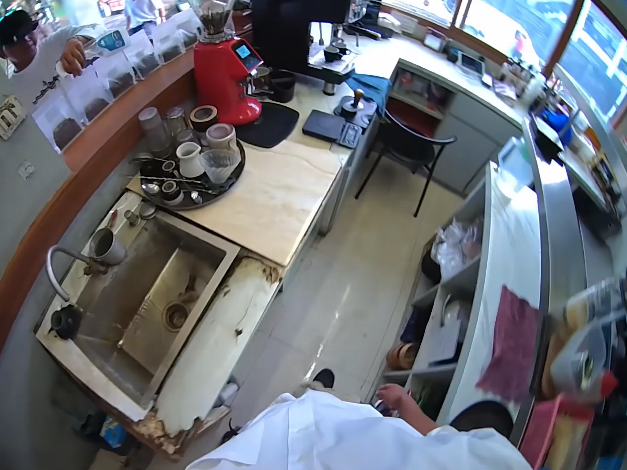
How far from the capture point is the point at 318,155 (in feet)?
2.964

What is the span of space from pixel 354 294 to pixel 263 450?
1.391 m

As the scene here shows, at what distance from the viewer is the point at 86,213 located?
62.1cm

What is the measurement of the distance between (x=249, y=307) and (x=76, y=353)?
0.528m

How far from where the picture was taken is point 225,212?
2.494ft

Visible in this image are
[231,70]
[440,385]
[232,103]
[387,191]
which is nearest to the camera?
[231,70]

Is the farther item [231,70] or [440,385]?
[440,385]

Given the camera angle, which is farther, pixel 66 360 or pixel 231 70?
pixel 231 70

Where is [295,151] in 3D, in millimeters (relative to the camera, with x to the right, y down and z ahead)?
(-54, -273, 896)

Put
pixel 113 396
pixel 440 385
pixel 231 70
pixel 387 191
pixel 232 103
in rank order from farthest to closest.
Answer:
pixel 387 191 > pixel 440 385 > pixel 232 103 > pixel 231 70 > pixel 113 396

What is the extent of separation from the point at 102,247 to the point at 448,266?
1400mm

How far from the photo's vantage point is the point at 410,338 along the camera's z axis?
1343mm

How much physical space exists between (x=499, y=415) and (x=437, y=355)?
17.29 inches

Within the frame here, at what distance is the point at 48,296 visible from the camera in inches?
20.84

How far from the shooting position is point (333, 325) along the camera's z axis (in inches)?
59.94

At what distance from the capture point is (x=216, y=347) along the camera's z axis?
0.613 m

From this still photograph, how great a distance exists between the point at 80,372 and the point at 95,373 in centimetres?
5.0

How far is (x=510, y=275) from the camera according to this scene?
2.763ft

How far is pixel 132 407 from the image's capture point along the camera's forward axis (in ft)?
1.556

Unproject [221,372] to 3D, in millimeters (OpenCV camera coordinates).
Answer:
(-214, 329, 594)

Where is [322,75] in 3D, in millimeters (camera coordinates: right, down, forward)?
(60, -668, 1049)

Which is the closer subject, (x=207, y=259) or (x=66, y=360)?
(x=66, y=360)

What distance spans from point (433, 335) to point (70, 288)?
1.413 metres
